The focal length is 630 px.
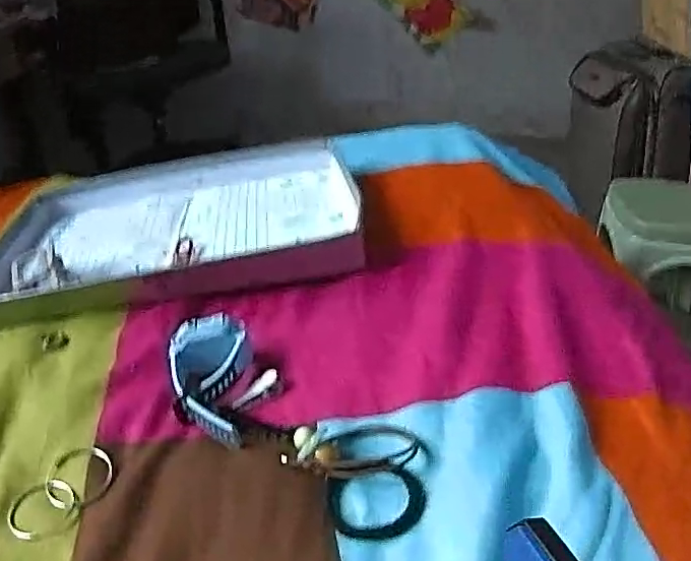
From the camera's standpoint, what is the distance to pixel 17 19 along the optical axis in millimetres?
1553

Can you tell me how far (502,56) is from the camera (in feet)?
7.350

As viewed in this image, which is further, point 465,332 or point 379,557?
point 465,332

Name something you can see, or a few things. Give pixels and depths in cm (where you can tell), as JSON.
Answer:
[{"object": "beaded charm", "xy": [305, 444], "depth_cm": 34.7}, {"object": "black hair band", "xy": [376, 505]}]

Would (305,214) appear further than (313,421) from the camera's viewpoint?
Yes

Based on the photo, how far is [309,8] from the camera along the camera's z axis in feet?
7.016

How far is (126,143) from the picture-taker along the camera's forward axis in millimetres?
2280

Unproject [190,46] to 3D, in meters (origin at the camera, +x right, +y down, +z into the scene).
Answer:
(-0.466, -0.758, 1.859)

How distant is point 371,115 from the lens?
7.690 ft

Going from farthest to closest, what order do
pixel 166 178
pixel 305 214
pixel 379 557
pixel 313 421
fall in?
pixel 166 178, pixel 305 214, pixel 313 421, pixel 379 557

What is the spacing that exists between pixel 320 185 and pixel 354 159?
0.102 meters

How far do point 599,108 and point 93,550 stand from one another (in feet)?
4.485

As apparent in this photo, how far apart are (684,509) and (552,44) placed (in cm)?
227.0

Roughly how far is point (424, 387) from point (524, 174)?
42.4cm

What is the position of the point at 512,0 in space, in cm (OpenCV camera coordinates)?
(66.2, -105.0, 213.6)

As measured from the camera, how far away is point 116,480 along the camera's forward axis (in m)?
0.344

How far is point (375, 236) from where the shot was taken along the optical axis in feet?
1.836

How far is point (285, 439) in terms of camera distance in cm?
37.0
